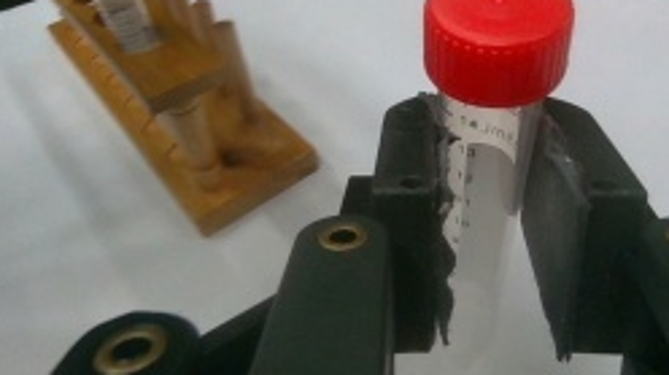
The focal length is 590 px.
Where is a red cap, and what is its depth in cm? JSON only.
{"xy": [500, 6], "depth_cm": 7.0}
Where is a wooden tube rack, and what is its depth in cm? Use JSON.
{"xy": [176, 106], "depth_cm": 23.2}
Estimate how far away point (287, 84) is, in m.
0.367
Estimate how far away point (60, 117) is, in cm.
35.6
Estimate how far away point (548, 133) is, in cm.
8.3
